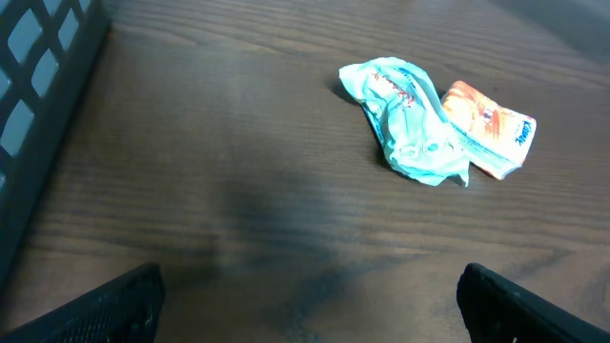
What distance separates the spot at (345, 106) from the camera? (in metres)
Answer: 0.254 m
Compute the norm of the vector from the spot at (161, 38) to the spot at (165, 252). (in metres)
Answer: 0.179 m
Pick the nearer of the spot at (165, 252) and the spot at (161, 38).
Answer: the spot at (165, 252)
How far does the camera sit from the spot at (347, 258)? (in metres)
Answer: 0.192 m
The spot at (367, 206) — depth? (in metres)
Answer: 0.213 m
